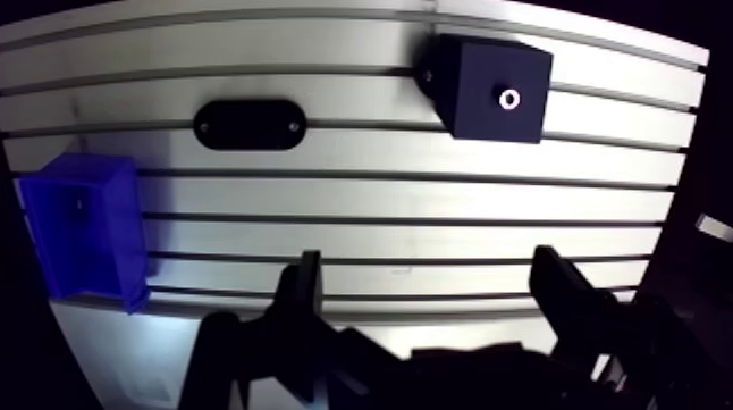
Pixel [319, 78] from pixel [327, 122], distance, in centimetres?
That's roughly 4.3 cm.
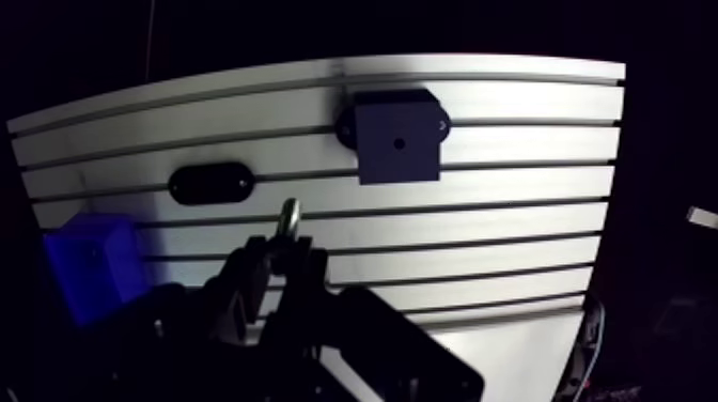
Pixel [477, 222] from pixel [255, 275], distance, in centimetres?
That's roughly 36.9 cm.
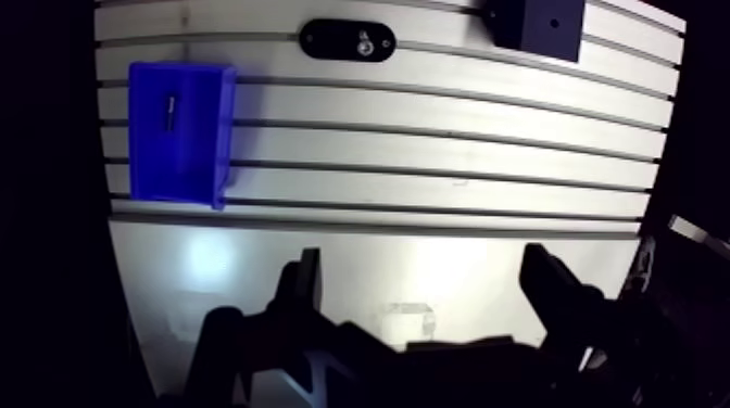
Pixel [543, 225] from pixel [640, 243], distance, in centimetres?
That's roughly 20.8 cm.
